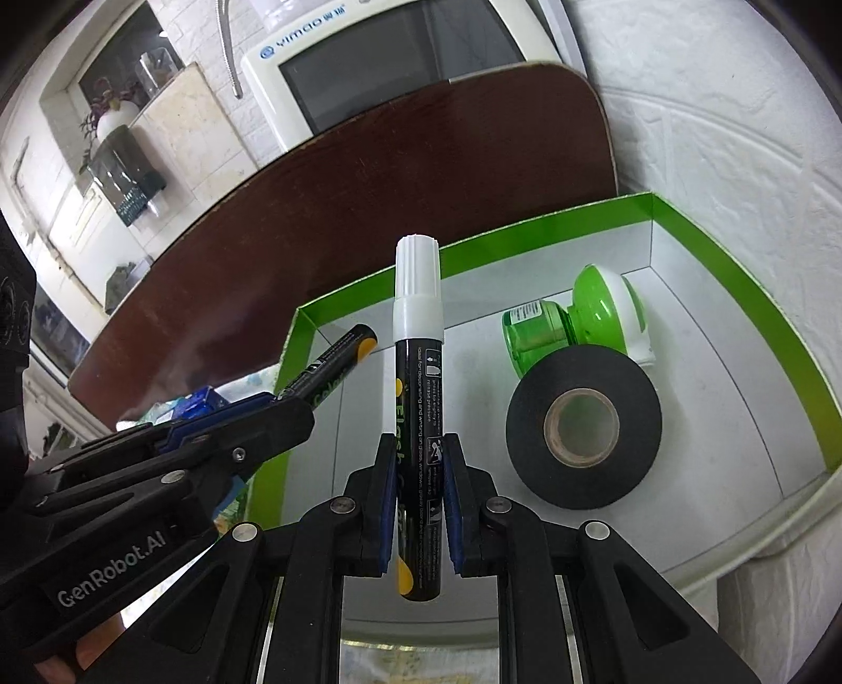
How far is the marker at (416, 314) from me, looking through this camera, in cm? 11.1 centimeters
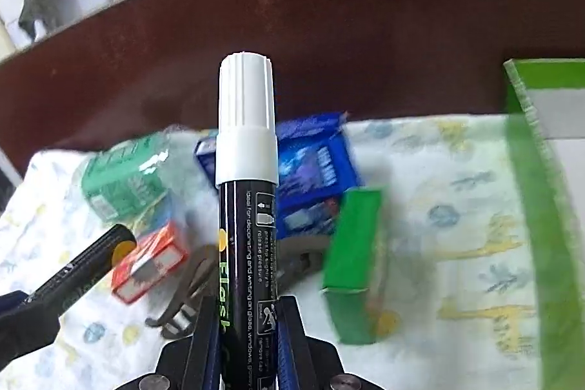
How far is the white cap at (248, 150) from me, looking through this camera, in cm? 11.1 centimeters
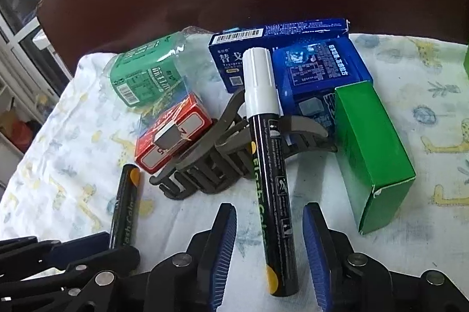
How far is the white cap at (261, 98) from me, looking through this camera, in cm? 13.8 centimeters
